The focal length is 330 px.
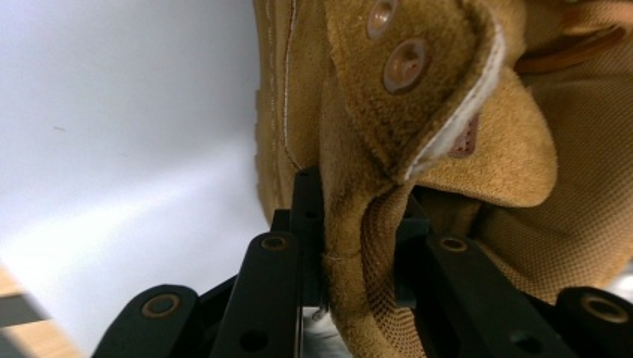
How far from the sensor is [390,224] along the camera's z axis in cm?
7.4

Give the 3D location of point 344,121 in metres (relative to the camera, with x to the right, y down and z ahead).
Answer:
(0.006, -0.013, 0.074)

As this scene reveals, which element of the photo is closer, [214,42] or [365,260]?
[365,260]

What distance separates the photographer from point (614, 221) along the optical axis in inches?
3.59

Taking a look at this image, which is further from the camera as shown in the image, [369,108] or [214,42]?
[214,42]

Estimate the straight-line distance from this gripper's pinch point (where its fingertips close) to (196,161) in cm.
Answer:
11.1

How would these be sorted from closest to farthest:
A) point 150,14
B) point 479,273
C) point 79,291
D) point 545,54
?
1. point 479,273
2. point 545,54
3. point 150,14
4. point 79,291

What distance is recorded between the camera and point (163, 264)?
202 mm

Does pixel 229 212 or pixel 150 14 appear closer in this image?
pixel 150 14

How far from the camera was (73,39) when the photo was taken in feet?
0.501

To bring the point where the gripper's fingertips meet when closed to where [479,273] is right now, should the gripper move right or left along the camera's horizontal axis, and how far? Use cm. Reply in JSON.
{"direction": "right", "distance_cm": 2.2}

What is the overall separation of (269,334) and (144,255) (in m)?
0.178

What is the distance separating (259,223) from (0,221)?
134mm

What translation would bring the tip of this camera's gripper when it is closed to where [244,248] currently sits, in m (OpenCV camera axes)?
(-0.058, 0.039, 0.103)

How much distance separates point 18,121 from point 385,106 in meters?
0.183

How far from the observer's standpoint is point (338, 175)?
7.5 centimetres

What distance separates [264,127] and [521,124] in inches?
4.91

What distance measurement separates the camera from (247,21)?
174mm

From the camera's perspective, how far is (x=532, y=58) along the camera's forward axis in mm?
137

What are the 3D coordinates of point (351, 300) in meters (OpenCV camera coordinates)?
(0.008, 0.029, 0.076)

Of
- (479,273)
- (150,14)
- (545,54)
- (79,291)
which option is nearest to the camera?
(479,273)

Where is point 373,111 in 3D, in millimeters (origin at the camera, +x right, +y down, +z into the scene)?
(12, -14, 68)

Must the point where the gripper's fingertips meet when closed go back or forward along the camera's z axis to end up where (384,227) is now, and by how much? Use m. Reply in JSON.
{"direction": "back", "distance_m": 0.040}

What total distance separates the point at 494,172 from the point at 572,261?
34mm

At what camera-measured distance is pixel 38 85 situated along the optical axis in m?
0.154

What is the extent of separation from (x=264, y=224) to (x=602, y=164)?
6.80 inches

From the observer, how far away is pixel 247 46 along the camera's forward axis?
0.178 meters
